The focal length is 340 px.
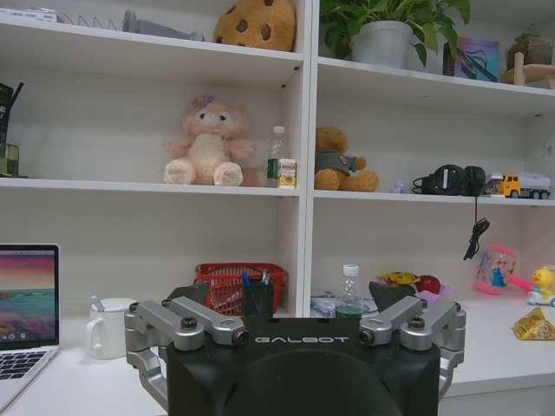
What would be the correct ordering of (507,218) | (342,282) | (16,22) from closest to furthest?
(16,22) → (342,282) → (507,218)

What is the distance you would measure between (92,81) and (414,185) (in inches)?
42.47

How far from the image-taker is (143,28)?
2.699 ft

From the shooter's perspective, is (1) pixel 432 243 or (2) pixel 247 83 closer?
(2) pixel 247 83

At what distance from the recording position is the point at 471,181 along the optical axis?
39.64 inches

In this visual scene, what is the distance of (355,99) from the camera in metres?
1.146

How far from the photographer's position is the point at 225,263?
1068 mm

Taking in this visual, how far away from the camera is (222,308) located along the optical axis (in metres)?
0.898

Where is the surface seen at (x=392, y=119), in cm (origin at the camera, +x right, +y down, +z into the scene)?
(42.1, -32.3, 119.2)

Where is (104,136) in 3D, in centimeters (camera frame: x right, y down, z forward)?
(-48.9, -21.6, 98.1)

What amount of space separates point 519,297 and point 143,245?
1.281 meters

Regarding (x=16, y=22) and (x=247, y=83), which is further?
(x=247, y=83)

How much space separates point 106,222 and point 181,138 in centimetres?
33.2

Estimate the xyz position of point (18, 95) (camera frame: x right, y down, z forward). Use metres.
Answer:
(-0.702, -0.318, 0.929)

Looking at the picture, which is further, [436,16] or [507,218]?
[507,218]

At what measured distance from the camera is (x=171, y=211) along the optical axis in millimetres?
1027

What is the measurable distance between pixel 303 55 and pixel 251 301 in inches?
24.89

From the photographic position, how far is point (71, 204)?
38.01 inches

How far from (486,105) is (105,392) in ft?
4.429

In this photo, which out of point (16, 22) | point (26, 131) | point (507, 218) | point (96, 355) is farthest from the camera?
point (507, 218)

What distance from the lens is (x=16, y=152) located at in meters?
0.842

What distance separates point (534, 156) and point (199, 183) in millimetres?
1265

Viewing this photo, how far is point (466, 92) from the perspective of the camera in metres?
1.037
